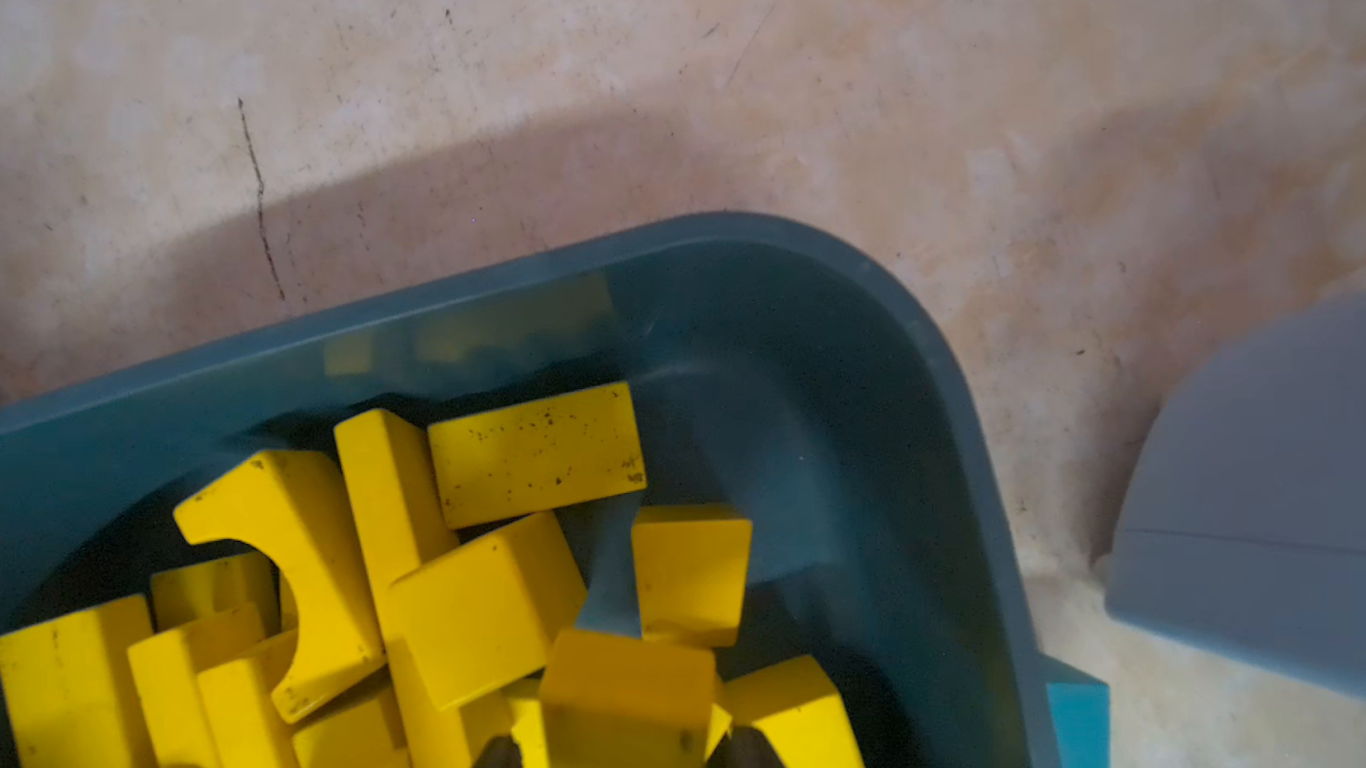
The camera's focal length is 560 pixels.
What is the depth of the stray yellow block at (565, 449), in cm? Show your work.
Physical span: about 6.0 cm
Edge pixels: (436, 477), (637, 434)
Span in pixels = sqrt((637 - 436)^2 + (477 - 434)^2) = 206 px
Distance from the camera = focal length * physical span / span in pixels = 560 * 6.0 / 206 = 16.3 cm
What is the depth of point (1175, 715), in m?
0.166
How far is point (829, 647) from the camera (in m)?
0.168
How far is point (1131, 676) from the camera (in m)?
0.167
